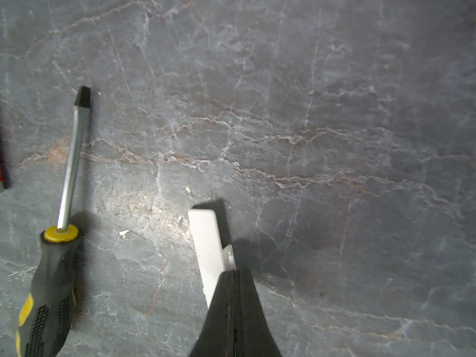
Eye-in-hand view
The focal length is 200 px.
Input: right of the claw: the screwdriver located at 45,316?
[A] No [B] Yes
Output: A
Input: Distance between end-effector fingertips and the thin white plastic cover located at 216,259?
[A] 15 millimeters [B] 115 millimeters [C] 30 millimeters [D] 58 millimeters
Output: A
